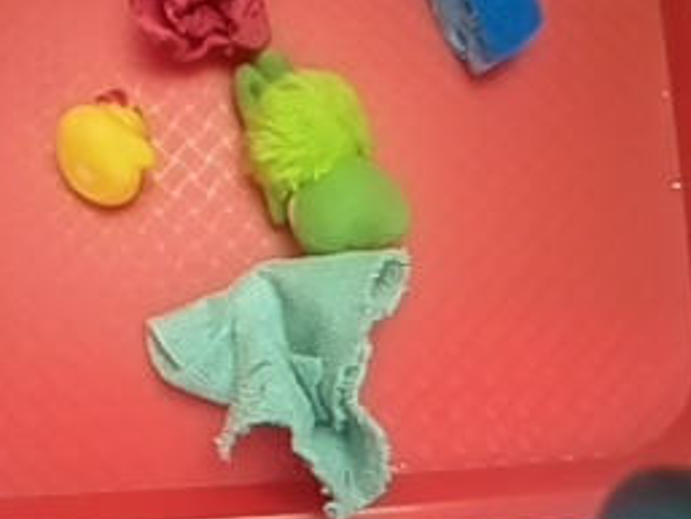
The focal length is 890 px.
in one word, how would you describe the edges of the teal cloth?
frayed
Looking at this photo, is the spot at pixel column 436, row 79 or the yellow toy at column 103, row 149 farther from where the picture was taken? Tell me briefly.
The spot at pixel column 436, row 79, by depth.
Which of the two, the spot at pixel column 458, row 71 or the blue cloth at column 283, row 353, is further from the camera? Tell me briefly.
Probably the spot at pixel column 458, row 71.
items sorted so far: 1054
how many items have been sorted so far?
1054 items have been sorted so far.
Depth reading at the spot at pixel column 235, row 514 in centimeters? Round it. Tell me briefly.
Estimated at 27 centimeters.
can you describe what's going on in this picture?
a handful of small items are spread out on a red surface, seen from above. there's a pale teal cloth, a green toy with bright fuzzy hair, a little yellow toy, something crumpled and dark red, and a blue object near the top. a dark rounded shape pokes in at the bottom right corner.
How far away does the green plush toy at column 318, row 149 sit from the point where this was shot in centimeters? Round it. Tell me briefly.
That's 28 centimeters.
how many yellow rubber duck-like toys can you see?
just one
